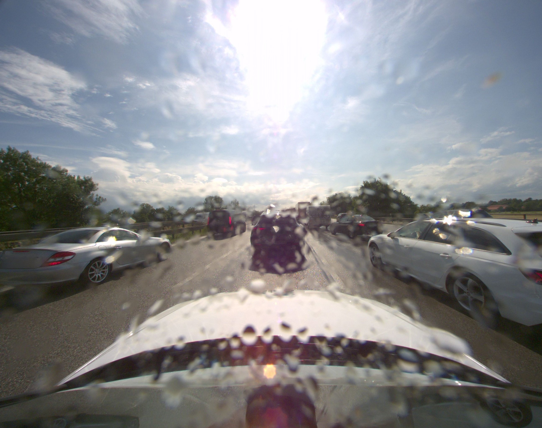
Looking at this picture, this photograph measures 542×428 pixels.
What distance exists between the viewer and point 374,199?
143 ft

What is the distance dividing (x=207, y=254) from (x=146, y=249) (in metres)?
2.17

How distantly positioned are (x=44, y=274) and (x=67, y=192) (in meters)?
31.4

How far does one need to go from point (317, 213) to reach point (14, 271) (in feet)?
61.4

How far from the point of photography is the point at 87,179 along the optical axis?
33.4 metres

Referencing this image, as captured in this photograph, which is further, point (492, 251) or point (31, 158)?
point (31, 158)

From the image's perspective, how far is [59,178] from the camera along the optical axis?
2545 centimetres

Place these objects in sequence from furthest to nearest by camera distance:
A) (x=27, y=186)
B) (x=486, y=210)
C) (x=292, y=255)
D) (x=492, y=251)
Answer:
(x=27, y=186)
(x=486, y=210)
(x=292, y=255)
(x=492, y=251)

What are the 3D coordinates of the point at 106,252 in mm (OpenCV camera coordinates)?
(-3968, 919, 4795)

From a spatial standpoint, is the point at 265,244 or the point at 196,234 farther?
the point at 196,234

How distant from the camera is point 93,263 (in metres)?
4.49

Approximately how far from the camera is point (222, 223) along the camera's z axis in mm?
14135

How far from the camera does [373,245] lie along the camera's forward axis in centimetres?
593

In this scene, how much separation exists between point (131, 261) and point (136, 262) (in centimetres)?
11

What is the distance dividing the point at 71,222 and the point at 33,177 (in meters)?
8.40

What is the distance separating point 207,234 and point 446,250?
1537 centimetres

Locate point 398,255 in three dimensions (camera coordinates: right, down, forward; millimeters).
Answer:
(2825, 971, 4620)

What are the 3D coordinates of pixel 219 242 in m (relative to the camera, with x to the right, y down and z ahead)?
(-3.12, 1.63, 11.32)

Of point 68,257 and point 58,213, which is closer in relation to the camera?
point 68,257

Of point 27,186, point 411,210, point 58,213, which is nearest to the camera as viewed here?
point 27,186

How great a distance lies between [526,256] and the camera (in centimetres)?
242

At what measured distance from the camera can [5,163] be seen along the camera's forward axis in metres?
22.5

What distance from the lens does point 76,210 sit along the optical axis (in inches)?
1159
